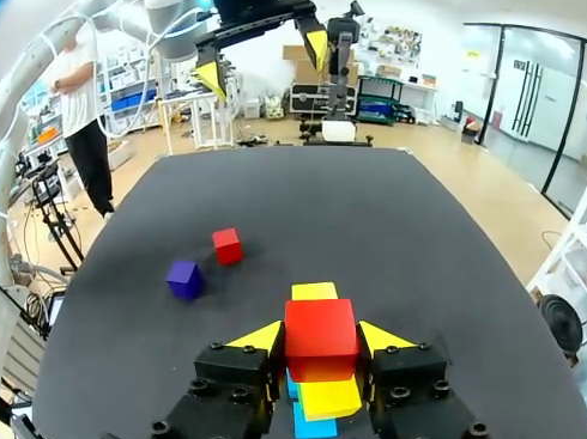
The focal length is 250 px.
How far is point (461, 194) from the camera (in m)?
2.102
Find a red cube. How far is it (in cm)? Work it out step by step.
Pixel: (228, 244)
Edge pixels: (223, 229), (232, 263)
Apparent span = √((232 - 223)² + (263 - 229)²) = 35 px
Physical span ≈ 4.3 cm
Depth = focal length · physical span / apparent span = 250 · 4.3 / 35 = 30.7 cm
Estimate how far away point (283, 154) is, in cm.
56.0
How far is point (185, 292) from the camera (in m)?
0.243
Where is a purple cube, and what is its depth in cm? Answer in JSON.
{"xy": [185, 280], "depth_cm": 23.4}
